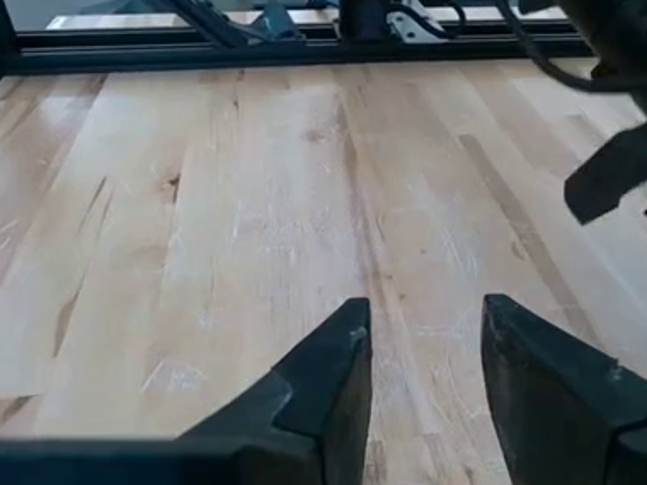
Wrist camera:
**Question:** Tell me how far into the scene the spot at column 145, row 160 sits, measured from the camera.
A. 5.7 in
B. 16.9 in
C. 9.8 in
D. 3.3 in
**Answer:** B

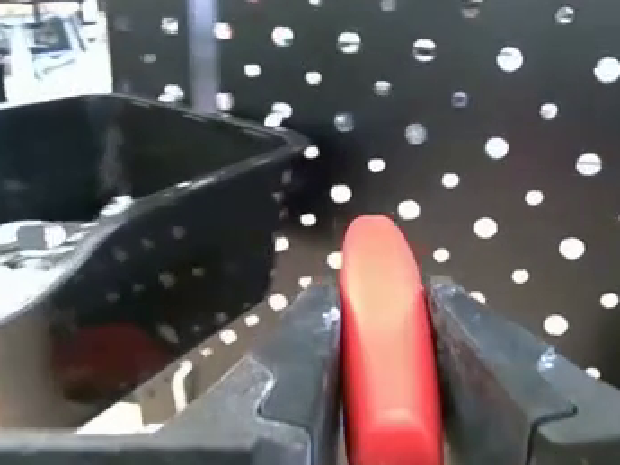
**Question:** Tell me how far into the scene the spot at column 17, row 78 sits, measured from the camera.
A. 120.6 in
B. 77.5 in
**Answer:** A

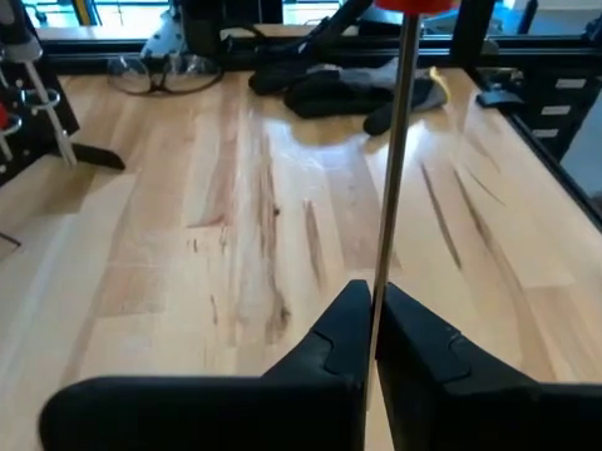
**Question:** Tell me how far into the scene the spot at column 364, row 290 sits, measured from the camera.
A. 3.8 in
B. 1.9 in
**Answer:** A

